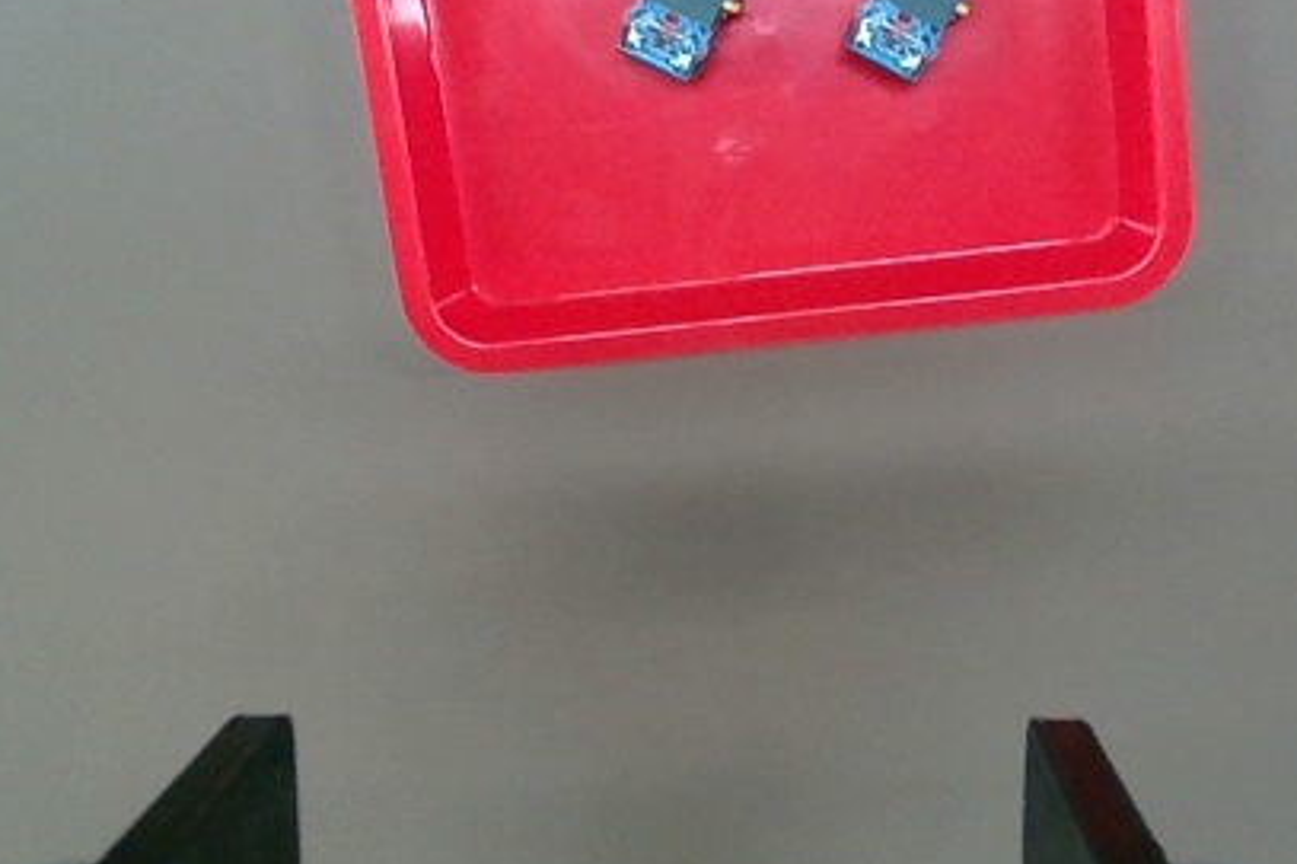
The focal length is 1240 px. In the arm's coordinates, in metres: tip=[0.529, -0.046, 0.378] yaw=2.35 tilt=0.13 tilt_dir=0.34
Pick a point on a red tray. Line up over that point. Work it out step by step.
Red tray: at (766, 282)
Where the gripper would land: (767, 242)
Offset right in the picture ~ 0.000 m
Offset up in the picture ~ -0.017 m
Picture right, in the arm's axes = (cos(yaw), sin(yaw)) = (cos(2.35), sin(2.35)) = (-0.703, 0.711)
Picture up, in the arm's axes = (-sin(yaw), cos(yaw)) = (-0.711, -0.703)
Move = offset right * picture right + offset up * picture up = 0.000 * (-0.703, 0.711) + (-0.017) * (-0.711, -0.703) = (0.012, 0.012) m
Target = tip + move = (0.529, -0.046) + (0.012, 0.012) = (0.541, -0.034) m
Distance to move = sqrt(0.012**2 + 0.012**2) = 0.017 m
Lined up already (within 0.02 m)? 0.017 < 0.02, so yes
